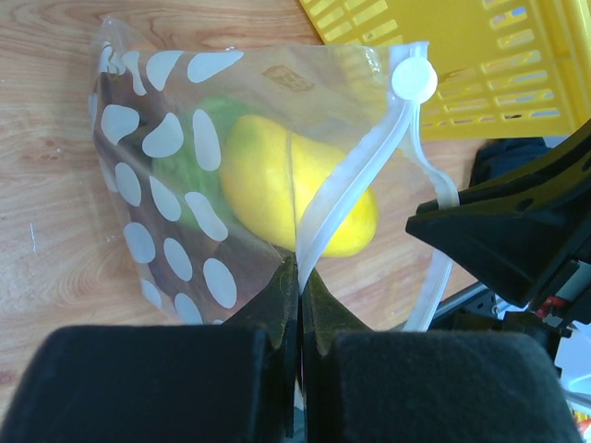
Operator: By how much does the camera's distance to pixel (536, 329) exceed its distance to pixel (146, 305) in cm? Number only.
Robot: 11.3
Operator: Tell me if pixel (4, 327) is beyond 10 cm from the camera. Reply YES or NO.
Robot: YES.
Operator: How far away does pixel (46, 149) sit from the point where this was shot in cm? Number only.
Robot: 27.1
